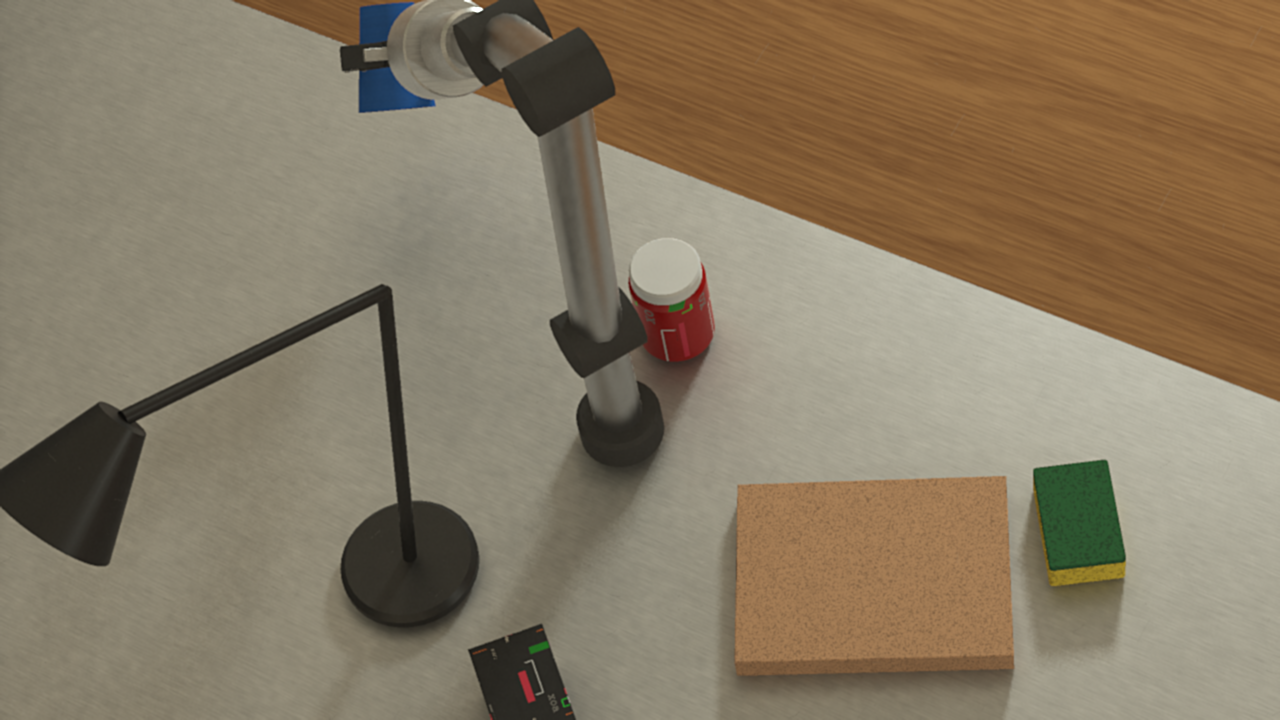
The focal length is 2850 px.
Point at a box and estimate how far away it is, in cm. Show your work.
Location: (873, 576)
Endpoints: (736, 579), (1009, 572)
Apparent size = sqrt((1009 - 736)^2 + (579 - 572)^2) = 273 px
True size ≈ 22.1 cm
Depth = focal length * true size / apparent size = 2850 * 22.1 / 273 = 230.7 cm
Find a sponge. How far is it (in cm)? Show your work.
Location: (1079, 522)
Endpoints: (1069, 464), (1089, 581)
Apparent size = sqrt((1089 - 1069)^2 + (581 - 464)^2) = 119 px
True size ≈ 10.0 cm
Depth = focal length * true size / apparent size = 2850 * 10.0 / 119 = 239.5 cm
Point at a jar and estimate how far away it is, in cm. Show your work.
Location: (671, 299)
Endpoints: (659, 239), (681, 360)
Apparent size = sqrt((681 - 659)^2 + (360 - 239)^2) = 123 px
True size ≈ 11.2 cm
Depth = focal length * true size / apparent size = 2850 * 11.2 / 123 = 259.5 cm
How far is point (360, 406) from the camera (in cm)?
248.8
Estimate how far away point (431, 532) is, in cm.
238.8
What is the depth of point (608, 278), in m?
2.204
